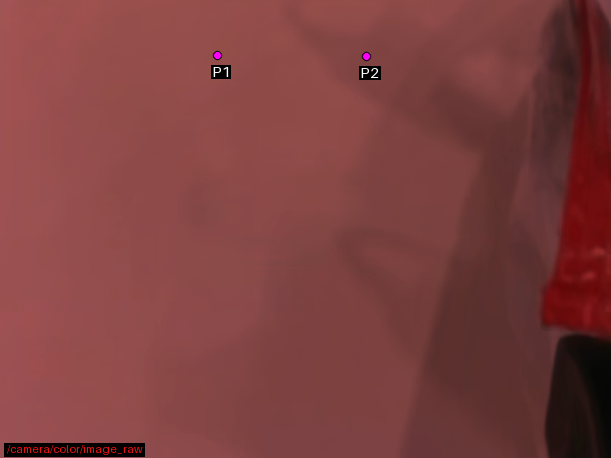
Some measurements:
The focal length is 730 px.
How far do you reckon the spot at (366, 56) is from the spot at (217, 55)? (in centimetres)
~6.7 cm

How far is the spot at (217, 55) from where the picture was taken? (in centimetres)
~33.0 cm

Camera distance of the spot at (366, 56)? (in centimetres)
~32.6 cm

